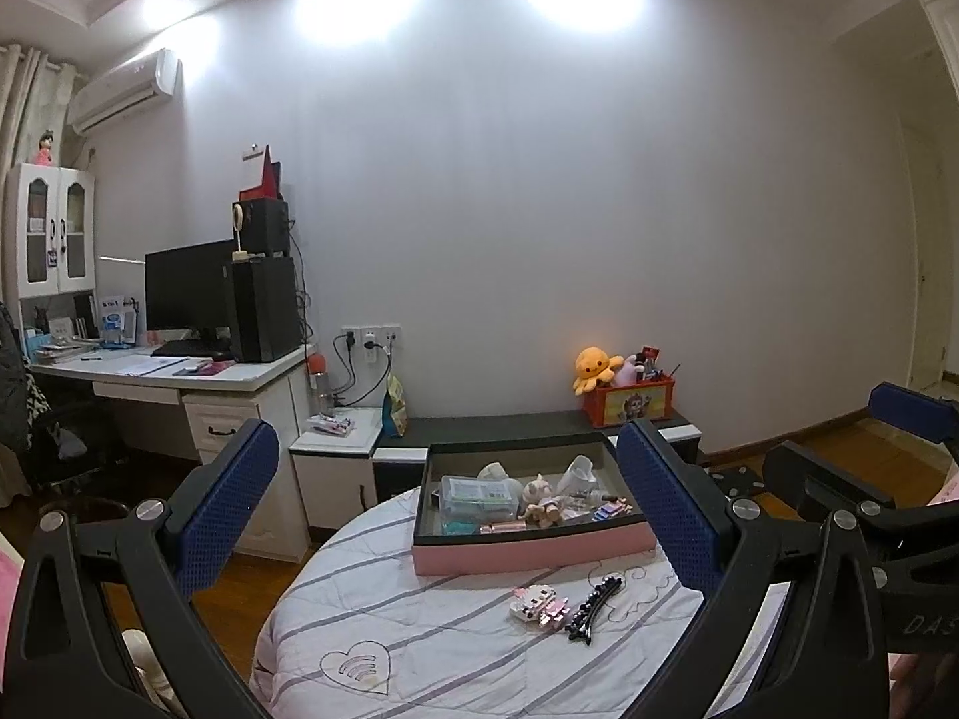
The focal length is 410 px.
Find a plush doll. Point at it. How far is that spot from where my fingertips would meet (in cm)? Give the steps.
Where the fingertips would meet: at (442, 410), depth: about 13.1 cm
Plush doll: at (595, 368), depth: about 138.1 cm
Forward = object depth - fingertip depth = 138.1 - 13.1 = 125.0 cm
Right of the fingertips: about 54.1 cm
Down from the fingertips: about 19.6 cm
Distance = sqrt(forward^2 + right^2 + down^2) = sqrt(125.0^2 + 54.1^2 + 19.6^2) = 137.6 cm
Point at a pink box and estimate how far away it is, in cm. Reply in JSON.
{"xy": [580, 542], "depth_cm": 36.2}
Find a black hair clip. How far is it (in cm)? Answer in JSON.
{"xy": [580, 624], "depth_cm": 27.0}
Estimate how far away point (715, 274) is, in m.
1.475
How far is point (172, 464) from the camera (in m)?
1.765
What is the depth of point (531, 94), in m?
1.467
